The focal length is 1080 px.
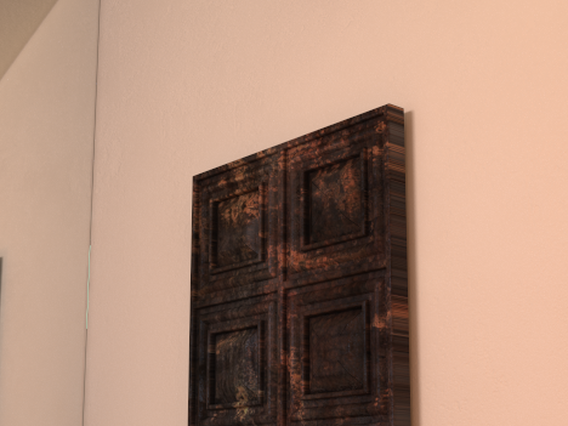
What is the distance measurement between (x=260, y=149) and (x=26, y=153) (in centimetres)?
78

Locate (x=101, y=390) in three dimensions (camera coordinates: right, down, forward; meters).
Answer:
(-0.49, 0.48, 2.86)

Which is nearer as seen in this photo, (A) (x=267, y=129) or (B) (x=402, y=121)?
(B) (x=402, y=121)

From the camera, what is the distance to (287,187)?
93.2 inches

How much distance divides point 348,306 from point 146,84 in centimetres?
115

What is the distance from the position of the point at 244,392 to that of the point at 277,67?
78cm

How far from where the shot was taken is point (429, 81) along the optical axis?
2.19 m

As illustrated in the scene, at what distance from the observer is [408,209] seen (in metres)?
2.15

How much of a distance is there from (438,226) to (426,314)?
173 millimetres

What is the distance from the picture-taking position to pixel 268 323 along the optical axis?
230cm

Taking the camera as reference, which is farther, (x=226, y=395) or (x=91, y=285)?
(x=91, y=285)

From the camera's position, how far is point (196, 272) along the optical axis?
2.55 m

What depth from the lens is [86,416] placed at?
9.49 ft

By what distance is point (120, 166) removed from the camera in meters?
3.02

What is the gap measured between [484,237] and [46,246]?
4.60ft

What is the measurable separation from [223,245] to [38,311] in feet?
2.29

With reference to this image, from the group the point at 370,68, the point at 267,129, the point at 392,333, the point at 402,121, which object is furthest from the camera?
the point at 267,129

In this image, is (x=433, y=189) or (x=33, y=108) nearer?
(x=433, y=189)

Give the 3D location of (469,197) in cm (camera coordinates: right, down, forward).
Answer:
(35, -3, 204)

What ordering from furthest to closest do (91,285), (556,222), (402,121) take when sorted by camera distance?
(91,285) > (402,121) > (556,222)

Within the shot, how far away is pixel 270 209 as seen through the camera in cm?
238

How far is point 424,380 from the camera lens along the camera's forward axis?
79.8 inches

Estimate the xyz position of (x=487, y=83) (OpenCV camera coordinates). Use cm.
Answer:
(38, -24, 208)
